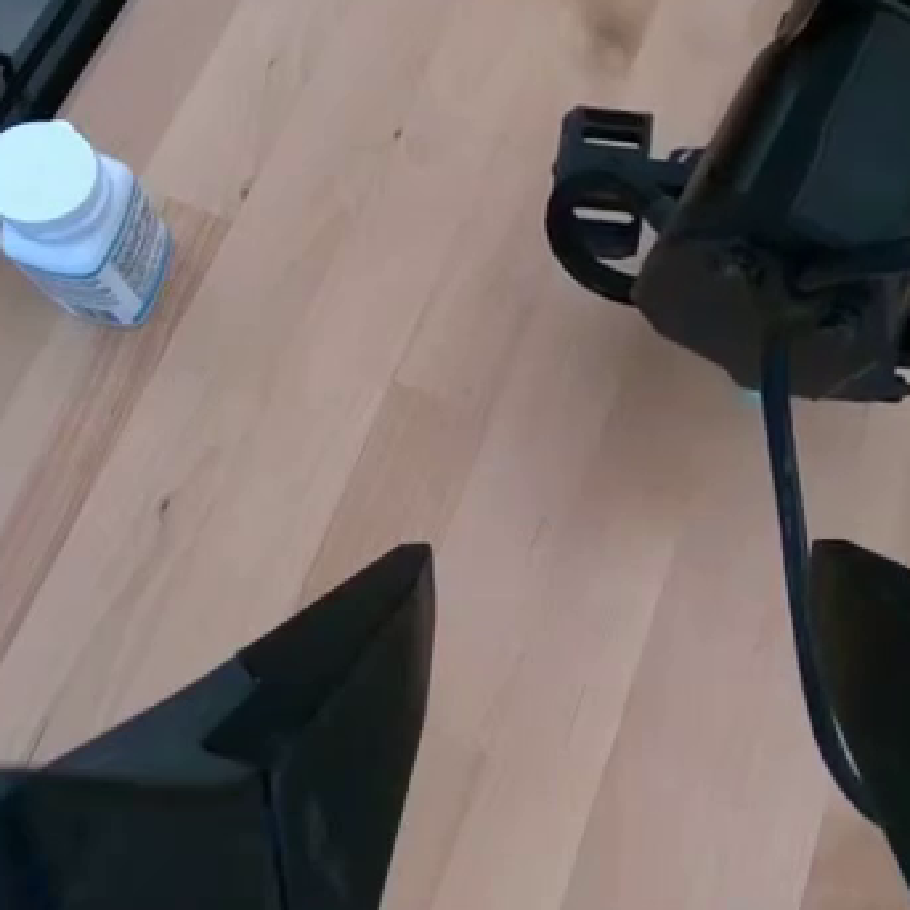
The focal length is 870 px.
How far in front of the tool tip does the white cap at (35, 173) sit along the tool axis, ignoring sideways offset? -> approx. 0.217 m
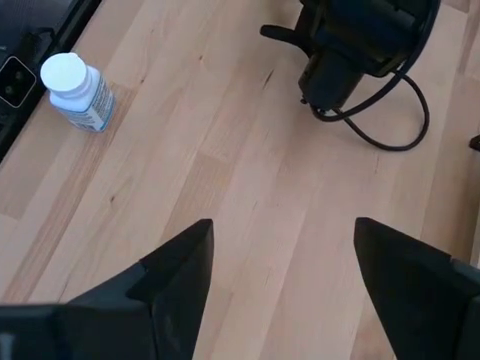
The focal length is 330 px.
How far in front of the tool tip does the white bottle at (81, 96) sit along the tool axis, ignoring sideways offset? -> approx. 0.222 m
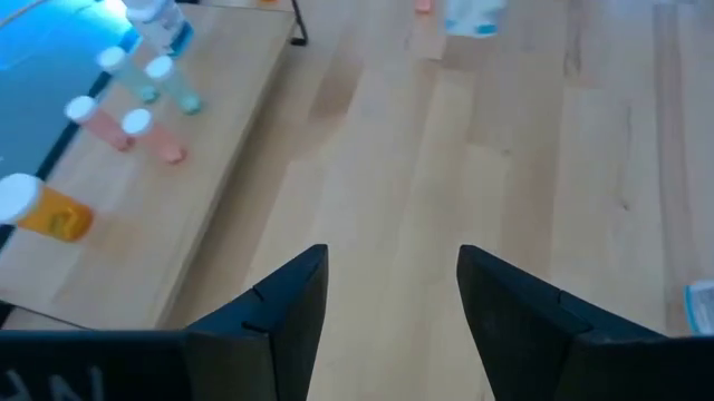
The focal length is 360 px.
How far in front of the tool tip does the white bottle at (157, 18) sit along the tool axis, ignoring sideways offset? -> approx. 0.345 m
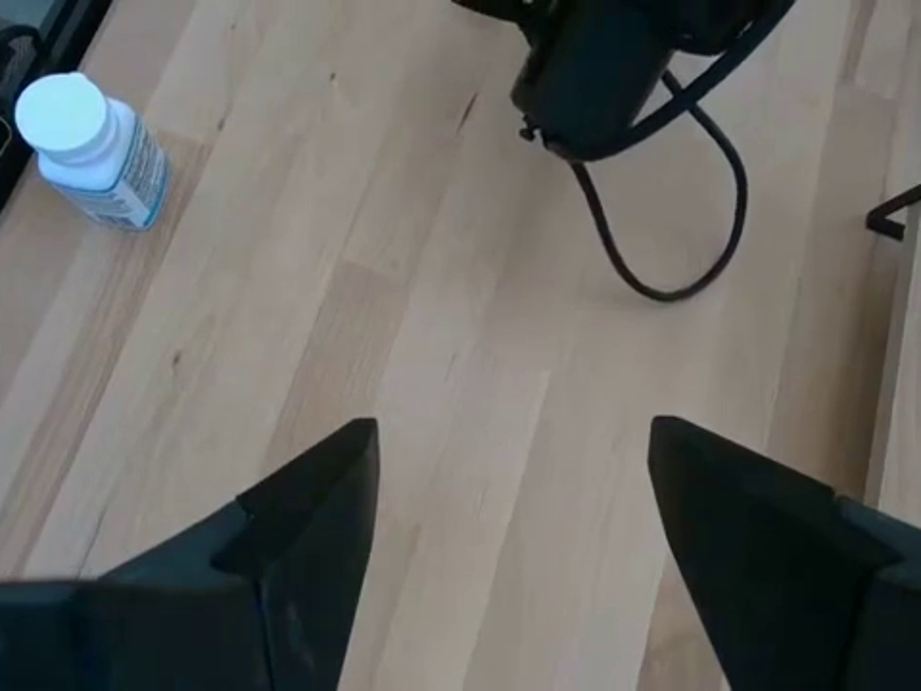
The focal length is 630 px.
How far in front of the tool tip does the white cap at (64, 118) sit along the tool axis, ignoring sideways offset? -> approx. 0.211 m
